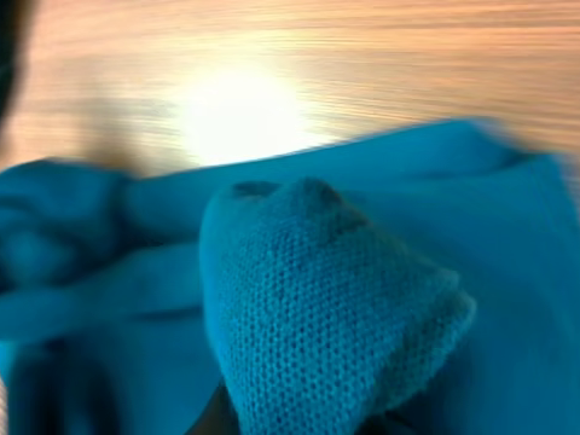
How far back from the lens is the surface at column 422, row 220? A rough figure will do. around 19 cm
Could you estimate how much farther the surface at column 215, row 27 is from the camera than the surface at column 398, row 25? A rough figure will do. around 6 cm
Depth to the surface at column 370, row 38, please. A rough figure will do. around 22 cm
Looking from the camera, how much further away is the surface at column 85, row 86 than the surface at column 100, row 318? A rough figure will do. around 10 cm
